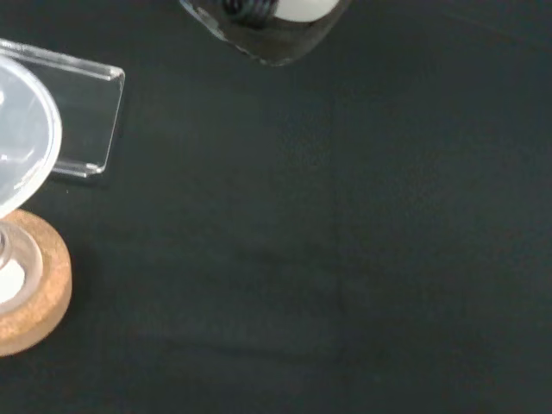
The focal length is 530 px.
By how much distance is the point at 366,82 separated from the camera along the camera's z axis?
0.511 m

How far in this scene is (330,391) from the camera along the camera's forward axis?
348mm

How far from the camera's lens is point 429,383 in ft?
1.226

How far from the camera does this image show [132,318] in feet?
1.089

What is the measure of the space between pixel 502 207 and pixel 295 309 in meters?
0.236

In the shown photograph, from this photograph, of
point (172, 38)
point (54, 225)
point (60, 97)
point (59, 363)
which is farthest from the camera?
point (172, 38)

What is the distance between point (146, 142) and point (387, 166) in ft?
0.682

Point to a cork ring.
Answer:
(31, 293)

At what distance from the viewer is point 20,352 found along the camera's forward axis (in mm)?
303

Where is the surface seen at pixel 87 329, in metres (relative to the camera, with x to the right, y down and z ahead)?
(-0.115, 0.073, 0.321)

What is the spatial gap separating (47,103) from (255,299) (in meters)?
0.199

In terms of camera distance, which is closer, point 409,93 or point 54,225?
point 54,225

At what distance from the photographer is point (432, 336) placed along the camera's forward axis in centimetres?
39.3

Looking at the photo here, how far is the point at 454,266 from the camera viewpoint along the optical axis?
1.421ft

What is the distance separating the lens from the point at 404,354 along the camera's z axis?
0.378 m

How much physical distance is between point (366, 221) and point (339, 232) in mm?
28

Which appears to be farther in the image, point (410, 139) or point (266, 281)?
point (410, 139)

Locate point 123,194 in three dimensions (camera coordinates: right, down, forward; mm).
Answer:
(-109, -9, 372)
